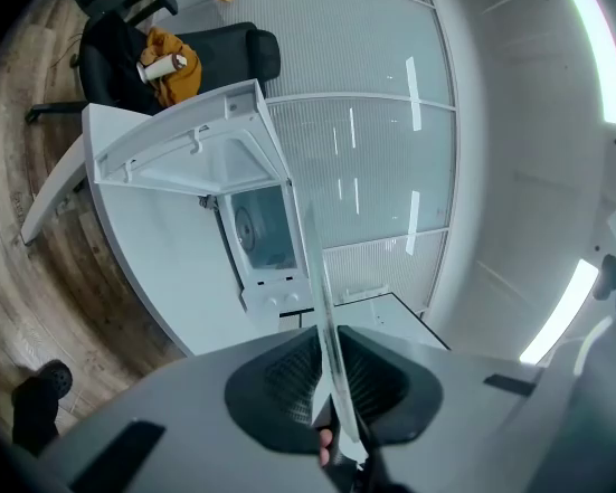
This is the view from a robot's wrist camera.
Q: What's the z-distance of the point at (461, 185) from the camera? Report lengths in metres. Just the number.
A: 1.24
Q: The point at (362, 231) from the point at (324, 157), distance? Report lengths in metres. Just the number.
A: 0.66
Q: Which is farther away in this picture, the point at (362, 231) or the point at (344, 351)?
A: point at (362, 231)
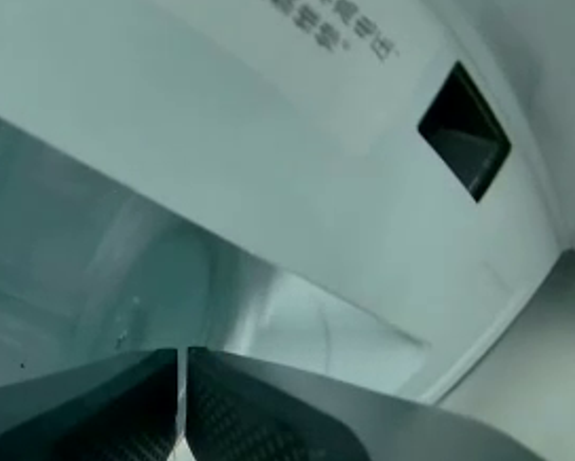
Q: What's the z-distance of the point at (70, 286) from the camera? Report lengths in metres. Just the number.
A: 0.28
Q: The point at (15, 170) from the point at (106, 256), distance? Report lengths in metres. Just the number.
A: 0.12
Q: Which is farther away in this picture, the point at (81, 398) or the point at (15, 170)?
A: point at (15, 170)
